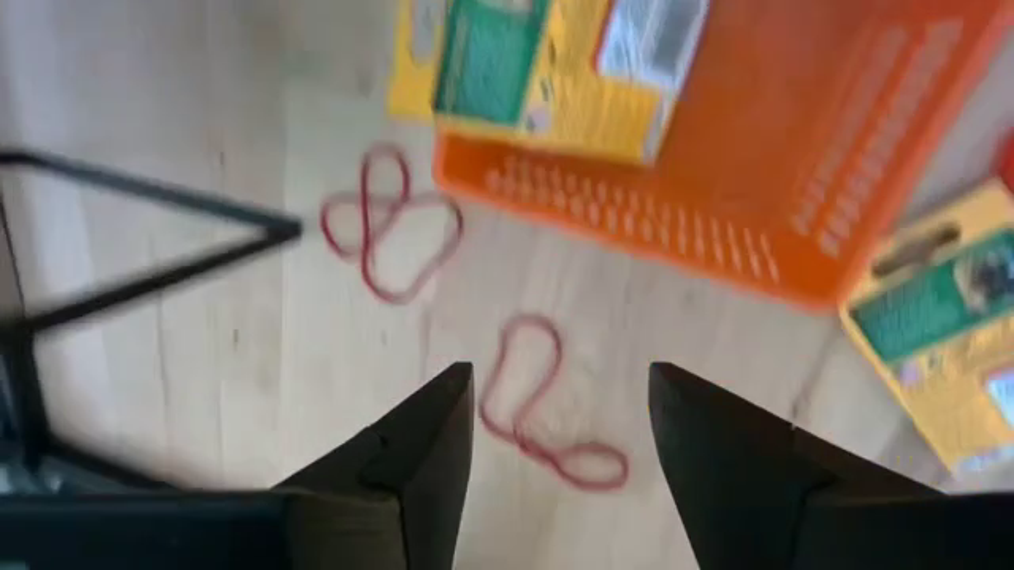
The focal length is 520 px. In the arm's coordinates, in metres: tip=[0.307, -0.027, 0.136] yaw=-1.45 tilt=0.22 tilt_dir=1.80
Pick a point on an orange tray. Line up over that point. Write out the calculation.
Orange tray: pixel (832, 79)
Going straight down, the gripper lands at: (599, 222)
Offset right in the picture ≈ 0.086 m
Offset up in the picture ≈ 0.062 m
Picture right, in the arm's axes = (cos(yaw), sin(yaw)) = (cos(-1.45), sin(-1.45)) = (0.121, -0.993)
Picture up, in the arm's axes = (-sin(yaw), cos(yaw)) = (0.993, 0.121)
Move = offset right * picture right + offset up * picture up = 0.086 * (0.121, -0.993) + 0.062 * (0.993, 0.121) = (0.072, -0.078) m
Goal = tip + move = (0.307, -0.027) + (0.072, -0.078) = (0.379, -0.105) m
Distance to move = sqrt(0.072^2 + (-0.078)^2) = 0.106 m
Lined up already (within 0.02 m)? 0.106 >= 0.02, so no
